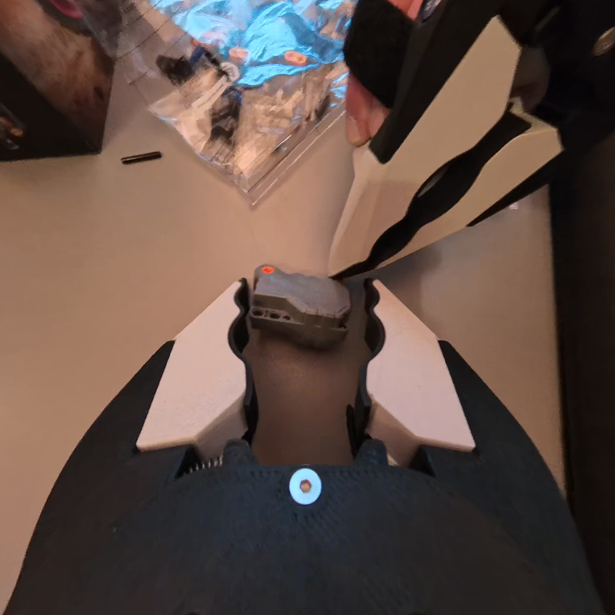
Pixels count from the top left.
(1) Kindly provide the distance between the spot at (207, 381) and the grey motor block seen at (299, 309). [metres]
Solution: 0.054
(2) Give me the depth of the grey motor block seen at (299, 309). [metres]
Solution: 0.118
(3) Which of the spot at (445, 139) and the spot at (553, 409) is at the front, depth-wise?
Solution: spot at (445, 139)
